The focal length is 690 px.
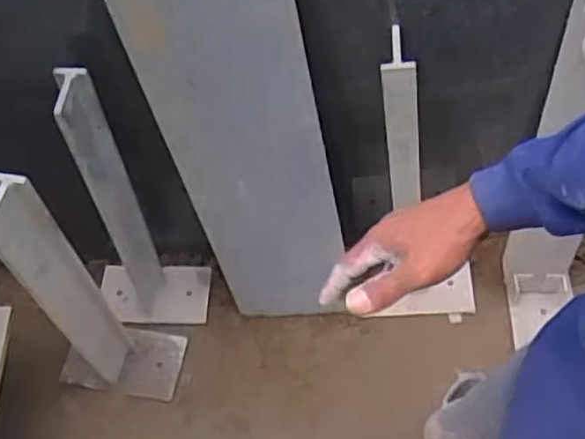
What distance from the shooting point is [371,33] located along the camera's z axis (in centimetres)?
104.8

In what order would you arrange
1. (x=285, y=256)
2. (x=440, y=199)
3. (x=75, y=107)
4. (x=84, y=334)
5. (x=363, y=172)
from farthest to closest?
1. (x=363, y=172)
2. (x=285, y=256)
3. (x=84, y=334)
4. (x=75, y=107)
5. (x=440, y=199)

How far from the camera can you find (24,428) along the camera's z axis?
1.457 meters

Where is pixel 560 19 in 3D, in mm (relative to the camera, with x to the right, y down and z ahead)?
(414, -308, 1028)

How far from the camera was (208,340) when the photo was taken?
60.39 inches

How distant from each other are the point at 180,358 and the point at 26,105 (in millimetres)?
624

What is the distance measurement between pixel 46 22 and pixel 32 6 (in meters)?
0.039

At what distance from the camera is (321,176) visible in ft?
3.981

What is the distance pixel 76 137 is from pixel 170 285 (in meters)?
0.609

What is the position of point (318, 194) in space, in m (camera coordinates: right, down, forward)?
(0.048, -0.047, 1.249)

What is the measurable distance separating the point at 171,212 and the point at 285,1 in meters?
0.681

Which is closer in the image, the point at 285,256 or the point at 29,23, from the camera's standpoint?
the point at 29,23

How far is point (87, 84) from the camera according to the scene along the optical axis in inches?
42.01

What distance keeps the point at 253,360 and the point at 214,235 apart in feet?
1.056

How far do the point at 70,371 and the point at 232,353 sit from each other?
1.126 feet

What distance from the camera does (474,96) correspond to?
1.164 meters

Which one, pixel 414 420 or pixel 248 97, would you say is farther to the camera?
pixel 414 420

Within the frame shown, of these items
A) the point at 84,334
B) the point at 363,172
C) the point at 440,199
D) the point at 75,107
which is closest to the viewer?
the point at 440,199

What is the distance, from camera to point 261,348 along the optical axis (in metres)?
1.519

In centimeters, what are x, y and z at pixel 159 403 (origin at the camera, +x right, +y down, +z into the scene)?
(-27.7, 38.2, 150.3)

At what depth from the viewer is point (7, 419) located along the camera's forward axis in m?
1.445

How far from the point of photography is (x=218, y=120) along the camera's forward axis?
110.5 centimetres
